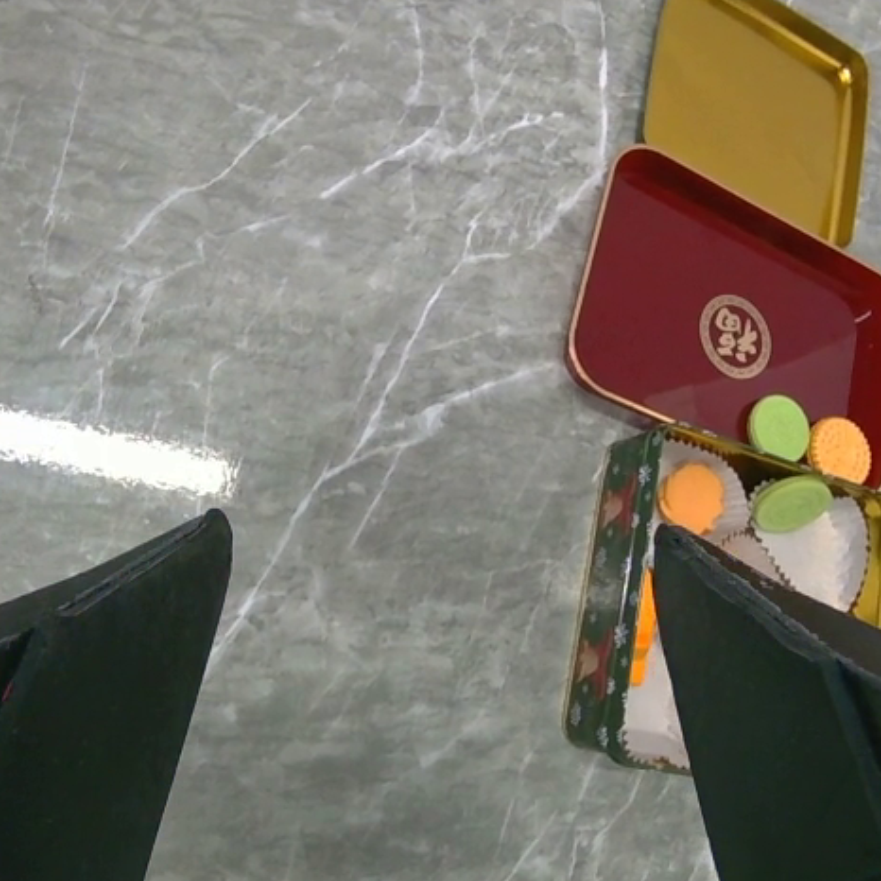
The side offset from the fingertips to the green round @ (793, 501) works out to 19.1 centimeters right.
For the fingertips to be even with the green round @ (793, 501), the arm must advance 16.8 centimeters.
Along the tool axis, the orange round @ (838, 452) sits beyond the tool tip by 21.8 centimeters.
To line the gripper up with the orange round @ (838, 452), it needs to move 23.9 centimeters right.
